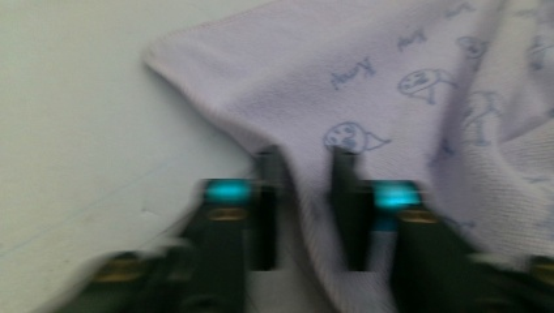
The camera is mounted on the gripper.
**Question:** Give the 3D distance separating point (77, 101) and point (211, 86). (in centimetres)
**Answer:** 6.6 cm

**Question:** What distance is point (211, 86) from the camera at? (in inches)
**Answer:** 4.8 in

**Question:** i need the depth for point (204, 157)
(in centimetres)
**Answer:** 12.0 cm

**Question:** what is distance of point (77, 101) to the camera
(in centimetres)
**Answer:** 13.1 cm

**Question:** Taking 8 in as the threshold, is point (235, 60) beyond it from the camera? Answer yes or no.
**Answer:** no

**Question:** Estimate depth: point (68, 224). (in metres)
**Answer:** 0.102 m

